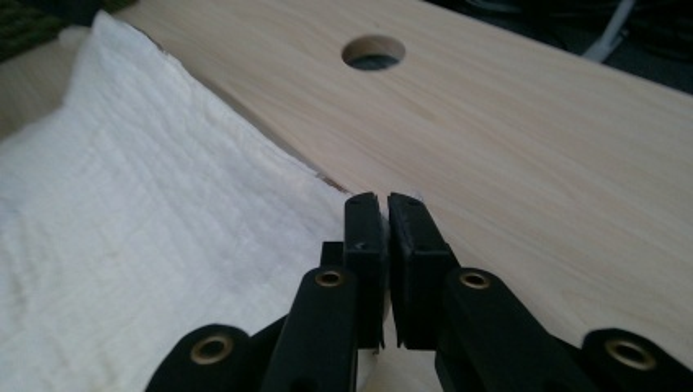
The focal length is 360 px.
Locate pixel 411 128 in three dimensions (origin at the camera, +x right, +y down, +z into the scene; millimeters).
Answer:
(41, -42, 223)

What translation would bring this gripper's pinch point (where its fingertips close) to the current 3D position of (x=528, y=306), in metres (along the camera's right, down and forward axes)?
(0.071, 0.042, 0.043)

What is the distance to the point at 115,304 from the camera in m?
0.173

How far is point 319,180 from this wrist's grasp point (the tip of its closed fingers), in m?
0.080

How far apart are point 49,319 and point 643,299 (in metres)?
0.273

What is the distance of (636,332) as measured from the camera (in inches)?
5.73

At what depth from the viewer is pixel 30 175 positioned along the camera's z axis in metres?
0.229

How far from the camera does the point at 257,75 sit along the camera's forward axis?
0.267 meters

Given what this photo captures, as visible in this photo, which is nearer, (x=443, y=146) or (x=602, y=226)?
(x=602, y=226)

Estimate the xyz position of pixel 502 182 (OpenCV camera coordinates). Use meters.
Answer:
(0.085, -0.008, 0.194)

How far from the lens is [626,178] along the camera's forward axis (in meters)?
0.187

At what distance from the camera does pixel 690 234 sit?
6.57 inches

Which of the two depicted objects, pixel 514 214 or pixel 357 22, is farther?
pixel 357 22

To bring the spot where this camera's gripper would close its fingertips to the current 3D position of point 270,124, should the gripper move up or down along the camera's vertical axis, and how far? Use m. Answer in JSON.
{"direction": "up", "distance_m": 0.054}

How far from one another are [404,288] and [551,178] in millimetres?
155

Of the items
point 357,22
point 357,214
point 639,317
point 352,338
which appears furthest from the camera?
point 357,22

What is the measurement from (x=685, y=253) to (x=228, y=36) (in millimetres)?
335

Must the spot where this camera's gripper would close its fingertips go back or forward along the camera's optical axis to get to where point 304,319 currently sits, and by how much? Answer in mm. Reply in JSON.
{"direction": "back", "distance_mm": 53}

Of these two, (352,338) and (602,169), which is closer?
(352,338)

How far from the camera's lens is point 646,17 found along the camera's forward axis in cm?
134.7

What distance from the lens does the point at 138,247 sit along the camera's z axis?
0.624ft

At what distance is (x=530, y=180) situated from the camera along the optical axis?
19.2 cm

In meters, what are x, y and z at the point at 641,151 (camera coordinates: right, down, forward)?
(0.165, -0.025, 0.197)

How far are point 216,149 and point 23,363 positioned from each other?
0.137 m

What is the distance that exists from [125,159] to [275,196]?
113 millimetres

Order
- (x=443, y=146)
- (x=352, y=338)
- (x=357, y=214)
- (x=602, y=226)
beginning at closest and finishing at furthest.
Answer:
(x=352, y=338)
(x=357, y=214)
(x=602, y=226)
(x=443, y=146)

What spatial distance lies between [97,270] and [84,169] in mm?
81
